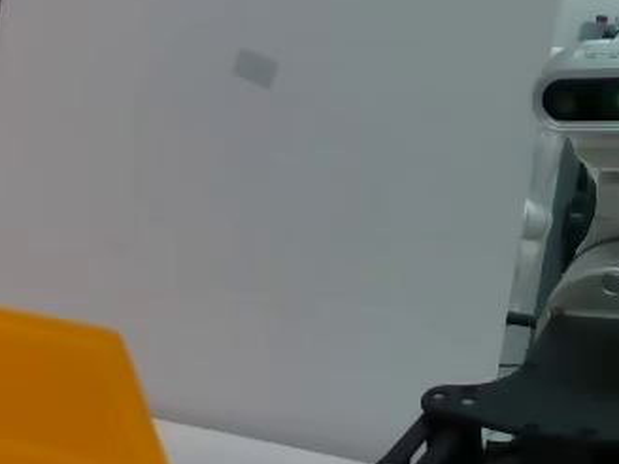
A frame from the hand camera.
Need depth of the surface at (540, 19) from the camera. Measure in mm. Its depth is about 776mm.
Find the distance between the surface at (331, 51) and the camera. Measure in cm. I'd say 79.5cm.
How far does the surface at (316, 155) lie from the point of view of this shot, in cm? Looks like 80.1cm.
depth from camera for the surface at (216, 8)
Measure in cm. Around 80.5cm.
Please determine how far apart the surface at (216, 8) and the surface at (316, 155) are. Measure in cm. 12.5cm
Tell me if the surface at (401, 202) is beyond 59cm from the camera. Yes.
